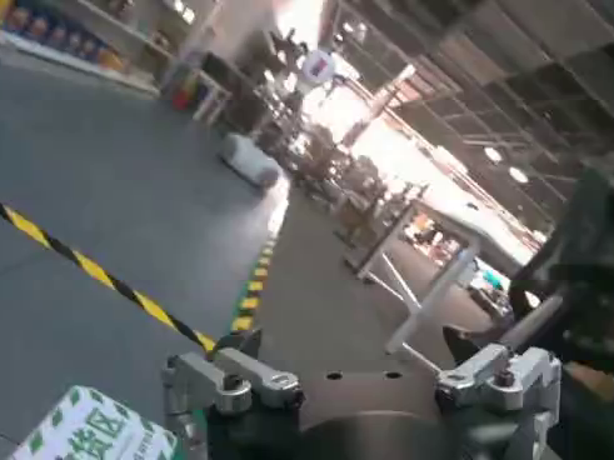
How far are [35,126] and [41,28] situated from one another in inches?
33.96

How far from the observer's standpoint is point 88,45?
261.0 centimetres

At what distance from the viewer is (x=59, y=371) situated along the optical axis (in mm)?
738

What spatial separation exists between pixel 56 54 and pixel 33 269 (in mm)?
1937

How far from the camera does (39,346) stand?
29.78 inches

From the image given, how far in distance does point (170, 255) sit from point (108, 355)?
625mm

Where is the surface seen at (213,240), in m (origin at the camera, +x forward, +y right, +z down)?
(1.891, -0.416, 0.048)

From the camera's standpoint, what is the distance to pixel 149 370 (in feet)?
2.917

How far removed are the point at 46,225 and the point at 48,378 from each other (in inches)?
20.40

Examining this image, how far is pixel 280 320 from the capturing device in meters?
1.635

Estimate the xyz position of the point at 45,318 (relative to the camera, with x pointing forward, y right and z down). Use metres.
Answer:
(0.825, -0.501, 0.170)

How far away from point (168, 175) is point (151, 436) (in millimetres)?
1769

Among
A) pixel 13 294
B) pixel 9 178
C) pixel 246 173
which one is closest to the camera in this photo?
pixel 13 294

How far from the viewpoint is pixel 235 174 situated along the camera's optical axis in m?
3.881

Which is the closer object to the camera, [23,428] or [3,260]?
[23,428]

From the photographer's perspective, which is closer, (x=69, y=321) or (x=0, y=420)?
(x=0, y=420)

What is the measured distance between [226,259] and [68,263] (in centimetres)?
81.5

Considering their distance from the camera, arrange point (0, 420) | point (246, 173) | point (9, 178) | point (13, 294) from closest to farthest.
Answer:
point (0, 420) → point (13, 294) → point (9, 178) → point (246, 173)

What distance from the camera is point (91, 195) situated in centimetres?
144.2

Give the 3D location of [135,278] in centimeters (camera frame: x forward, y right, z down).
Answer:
(117.3, -47.0, 13.3)

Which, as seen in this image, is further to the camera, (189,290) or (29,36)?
(29,36)

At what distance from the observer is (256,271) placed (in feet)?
6.355

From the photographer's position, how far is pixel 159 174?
2.219 meters
